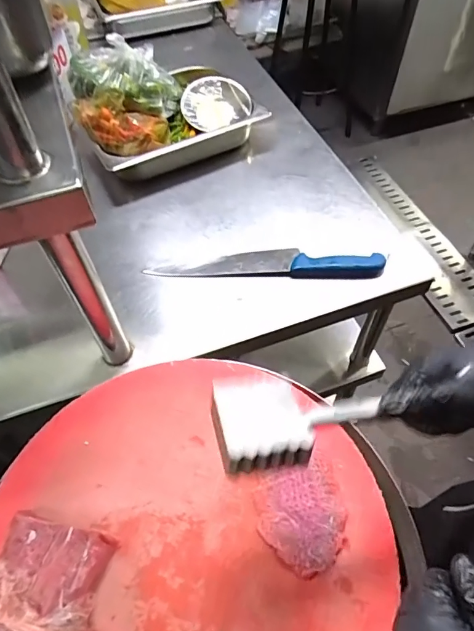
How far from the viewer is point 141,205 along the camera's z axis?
0.759 metres

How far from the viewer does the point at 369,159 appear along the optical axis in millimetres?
2164

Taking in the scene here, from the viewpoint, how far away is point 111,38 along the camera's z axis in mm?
754

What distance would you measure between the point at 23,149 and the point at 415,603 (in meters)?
0.446

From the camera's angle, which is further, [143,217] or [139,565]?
[143,217]

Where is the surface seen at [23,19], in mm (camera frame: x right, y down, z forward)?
(-195, -269, 393)

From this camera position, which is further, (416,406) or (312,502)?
(312,502)

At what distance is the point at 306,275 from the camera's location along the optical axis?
66.4 centimetres

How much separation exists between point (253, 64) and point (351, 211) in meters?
0.581

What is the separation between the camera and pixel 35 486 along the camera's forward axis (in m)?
0.441

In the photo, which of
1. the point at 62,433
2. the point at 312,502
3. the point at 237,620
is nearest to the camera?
the point at 237,620

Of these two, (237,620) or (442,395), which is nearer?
(442,395)

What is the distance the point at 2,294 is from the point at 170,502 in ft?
1.755

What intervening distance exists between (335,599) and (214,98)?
824 millimetres

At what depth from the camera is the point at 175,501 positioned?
43.1 centimetres

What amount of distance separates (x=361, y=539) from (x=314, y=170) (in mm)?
630

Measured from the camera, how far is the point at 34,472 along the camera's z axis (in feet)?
1.475

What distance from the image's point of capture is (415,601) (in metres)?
0.312

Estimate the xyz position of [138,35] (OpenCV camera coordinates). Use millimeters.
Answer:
(-263, -752, 1158)

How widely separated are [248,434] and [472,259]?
1766 mm

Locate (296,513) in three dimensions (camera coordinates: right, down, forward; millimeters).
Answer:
(57, 191, 416)

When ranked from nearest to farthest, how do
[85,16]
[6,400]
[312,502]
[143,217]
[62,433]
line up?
[312,502] < [62,433] < [6,400] < [143,217] < [85,16]

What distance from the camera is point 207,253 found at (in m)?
0.712
